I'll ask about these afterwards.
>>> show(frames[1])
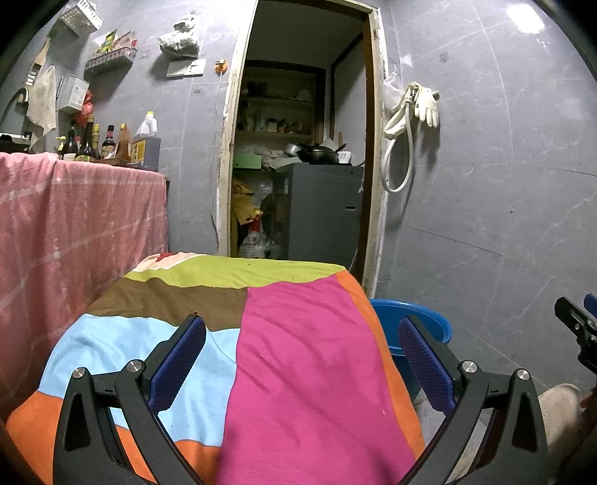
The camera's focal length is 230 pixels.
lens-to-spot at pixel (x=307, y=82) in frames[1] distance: 75.9 in.
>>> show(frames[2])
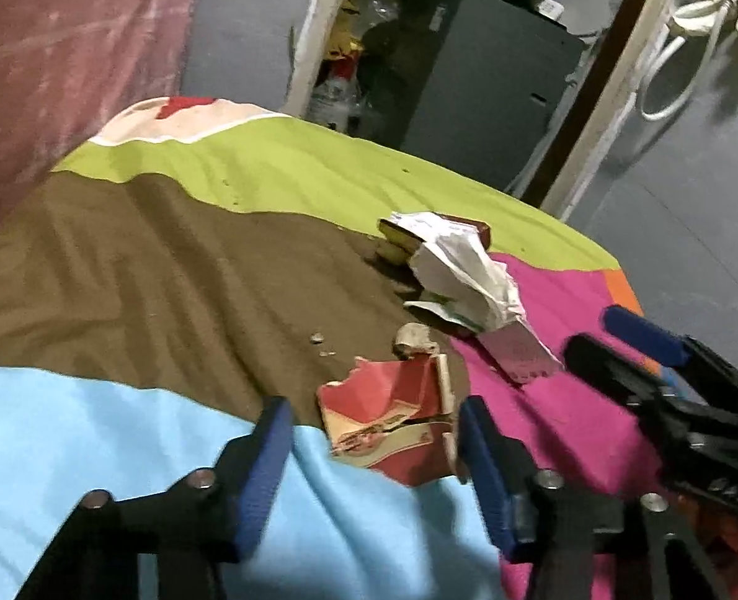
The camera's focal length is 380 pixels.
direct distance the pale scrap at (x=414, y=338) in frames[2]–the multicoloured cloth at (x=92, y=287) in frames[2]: 5.9 in.
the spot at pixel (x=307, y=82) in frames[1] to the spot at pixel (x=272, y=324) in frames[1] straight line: 98.0 in.
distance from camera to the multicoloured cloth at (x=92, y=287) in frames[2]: 5.3 in.
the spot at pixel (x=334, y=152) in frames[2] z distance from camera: 12.3 in.
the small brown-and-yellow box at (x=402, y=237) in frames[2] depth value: 8.0 in.
